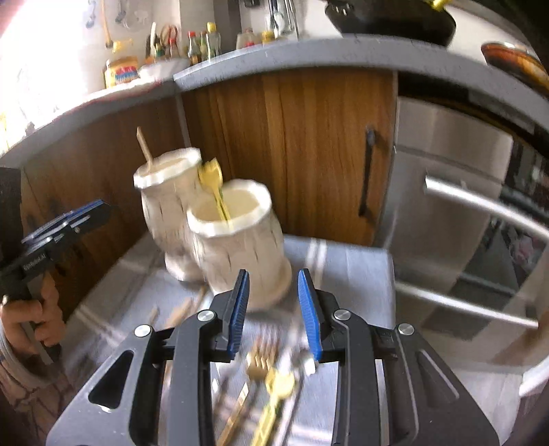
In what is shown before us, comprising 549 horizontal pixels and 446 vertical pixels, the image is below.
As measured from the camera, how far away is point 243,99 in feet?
1.137

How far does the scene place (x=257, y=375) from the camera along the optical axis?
0.541 feet

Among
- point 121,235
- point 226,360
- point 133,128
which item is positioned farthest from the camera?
point 121,235

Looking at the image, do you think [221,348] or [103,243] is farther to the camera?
[103,243]

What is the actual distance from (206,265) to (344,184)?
262mm

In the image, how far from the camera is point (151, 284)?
0.267 m

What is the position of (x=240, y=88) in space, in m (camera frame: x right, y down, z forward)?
(-0.059, -0.256, 0.334)

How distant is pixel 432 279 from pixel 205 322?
0.439 metres

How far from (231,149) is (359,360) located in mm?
452

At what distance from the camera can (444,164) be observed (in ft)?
0.726

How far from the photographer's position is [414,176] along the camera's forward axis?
0.262 meters

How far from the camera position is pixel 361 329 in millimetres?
64

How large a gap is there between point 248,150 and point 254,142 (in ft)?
0.086

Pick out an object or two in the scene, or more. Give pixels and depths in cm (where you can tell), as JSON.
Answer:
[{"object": "yellow tulip-ended utensil", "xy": [213, 185], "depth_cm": 21.2}, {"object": "steel oven", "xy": [463, 213]}, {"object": "grey striped cloth", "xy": [343, 264], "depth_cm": 26.9}, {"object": "shorter jar", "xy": [237, 240], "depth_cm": 17.0}]

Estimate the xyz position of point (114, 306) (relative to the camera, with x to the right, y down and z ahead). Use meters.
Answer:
(-0.232, 0.121, 0.231)

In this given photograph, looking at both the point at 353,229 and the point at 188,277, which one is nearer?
the point at 188,277

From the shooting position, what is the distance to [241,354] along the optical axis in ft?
0.610

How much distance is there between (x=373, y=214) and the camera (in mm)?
338
